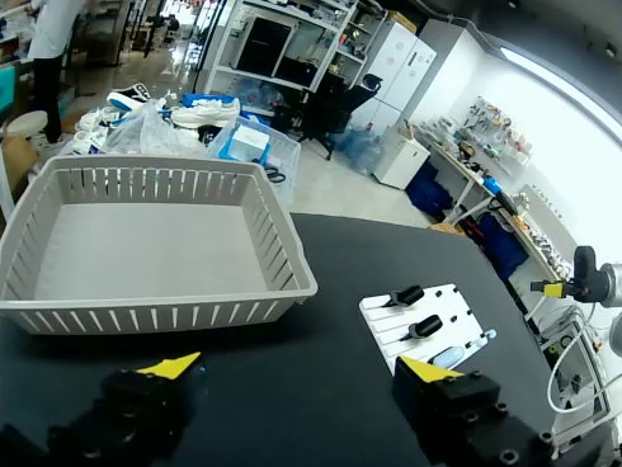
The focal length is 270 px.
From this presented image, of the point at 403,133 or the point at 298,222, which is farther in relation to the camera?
the point at 403,133

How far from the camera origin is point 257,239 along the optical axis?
1.240 ft

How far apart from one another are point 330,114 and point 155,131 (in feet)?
7.480

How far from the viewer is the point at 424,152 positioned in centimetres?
276.1

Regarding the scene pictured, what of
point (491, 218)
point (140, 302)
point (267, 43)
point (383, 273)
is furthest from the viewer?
point (491, 218)

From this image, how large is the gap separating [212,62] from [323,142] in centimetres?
156.8

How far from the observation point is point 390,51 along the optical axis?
8.570 ft

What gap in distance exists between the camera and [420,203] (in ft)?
9.803

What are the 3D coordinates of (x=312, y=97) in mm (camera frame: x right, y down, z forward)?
(31, -1592, 2831)

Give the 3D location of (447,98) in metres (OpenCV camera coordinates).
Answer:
(1.959, -1.997, 3.157)

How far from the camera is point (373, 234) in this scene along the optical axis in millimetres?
559

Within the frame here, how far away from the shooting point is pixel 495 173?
8.970 ft

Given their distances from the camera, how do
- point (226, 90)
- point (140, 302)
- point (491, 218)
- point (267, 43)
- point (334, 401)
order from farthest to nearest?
point (226, 90) > point (491, 218) > point (267, 43) > point (334, 401) > point (140, 302)

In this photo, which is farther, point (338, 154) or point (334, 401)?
point (338, 154)

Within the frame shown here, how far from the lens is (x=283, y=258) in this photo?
0.317 metres

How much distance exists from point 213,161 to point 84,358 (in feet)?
1.016

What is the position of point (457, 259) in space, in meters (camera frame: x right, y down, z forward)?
(0.412, 0.064, 0.670)

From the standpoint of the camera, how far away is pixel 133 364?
0.197m

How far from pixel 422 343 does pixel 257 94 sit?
3.133 m

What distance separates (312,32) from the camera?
8.654 ft

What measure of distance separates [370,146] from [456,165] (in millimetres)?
1030

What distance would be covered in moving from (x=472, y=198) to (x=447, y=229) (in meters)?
0.852

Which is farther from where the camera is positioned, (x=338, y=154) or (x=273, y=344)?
(x=338, y=154)
